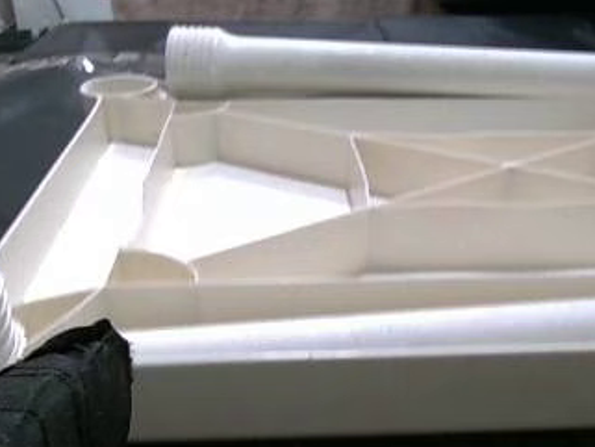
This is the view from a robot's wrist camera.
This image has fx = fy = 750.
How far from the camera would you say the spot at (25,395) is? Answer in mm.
79 mm

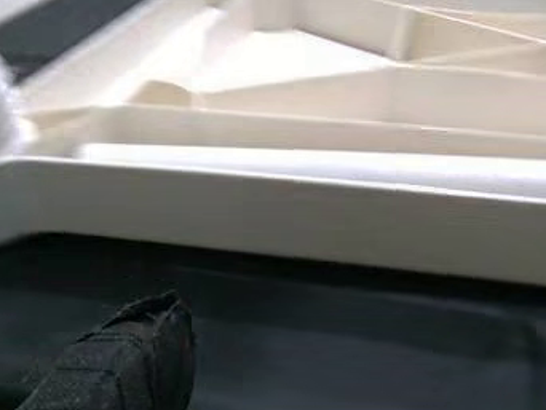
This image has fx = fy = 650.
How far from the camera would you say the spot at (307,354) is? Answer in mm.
201 mm

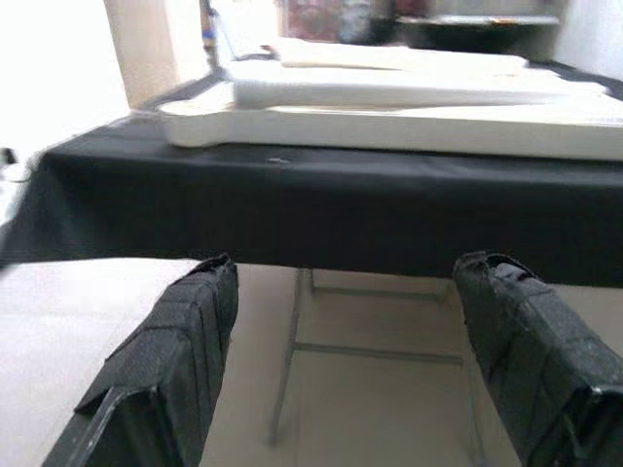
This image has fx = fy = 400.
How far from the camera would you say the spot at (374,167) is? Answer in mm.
347 mm

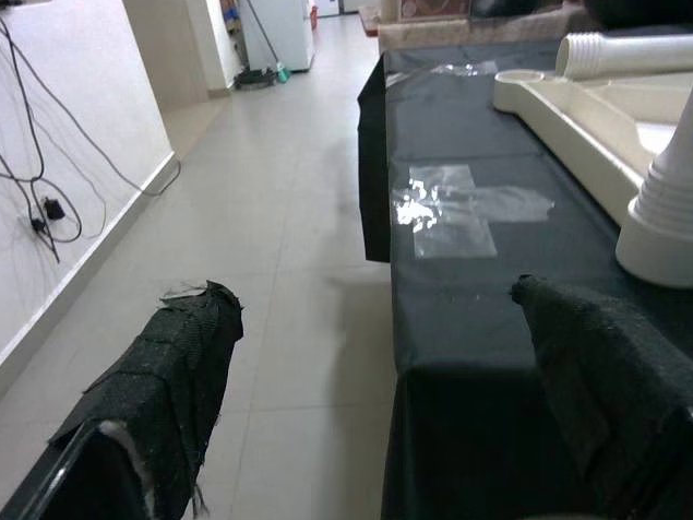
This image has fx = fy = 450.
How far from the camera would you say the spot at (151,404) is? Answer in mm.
64 mm

